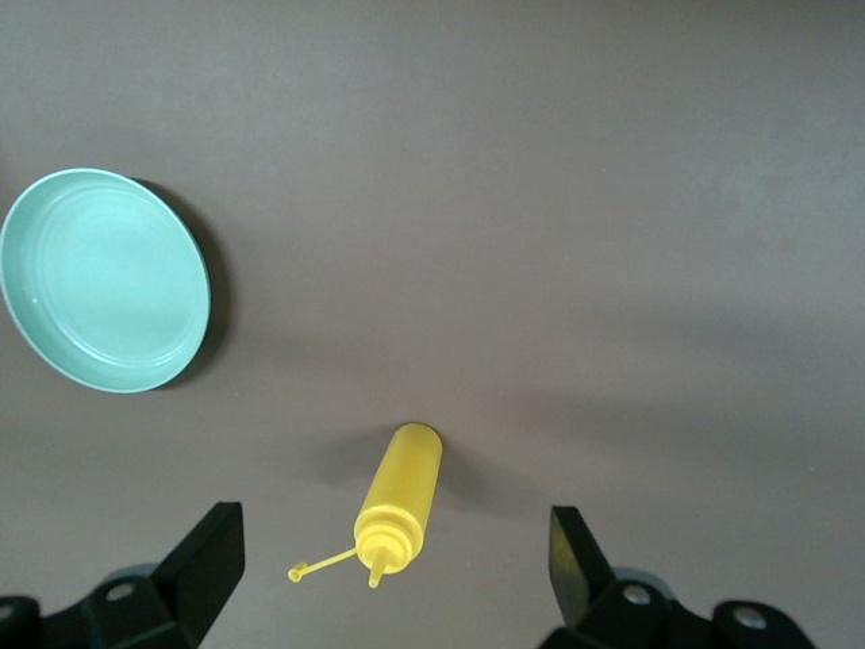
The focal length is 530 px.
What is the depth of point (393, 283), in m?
0.446
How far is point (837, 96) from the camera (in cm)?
37.1
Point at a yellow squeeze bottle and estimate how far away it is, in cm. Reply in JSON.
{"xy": [395, 513], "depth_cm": 34.7}
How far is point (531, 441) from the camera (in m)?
0.465
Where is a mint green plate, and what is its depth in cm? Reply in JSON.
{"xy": [106, 291], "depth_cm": 47.8}
